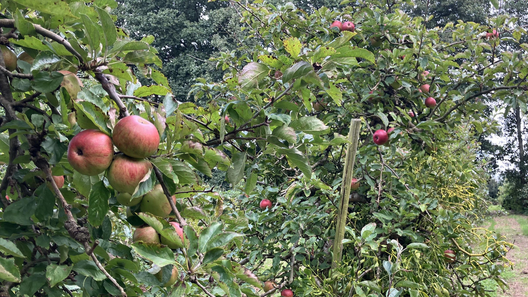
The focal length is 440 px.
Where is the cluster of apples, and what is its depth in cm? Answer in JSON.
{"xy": [126, 171], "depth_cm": 66.6}
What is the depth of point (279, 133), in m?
0.831
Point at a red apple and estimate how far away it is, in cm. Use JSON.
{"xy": [136, 137], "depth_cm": 64.9}
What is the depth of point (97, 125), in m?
0.649
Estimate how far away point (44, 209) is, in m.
0.757
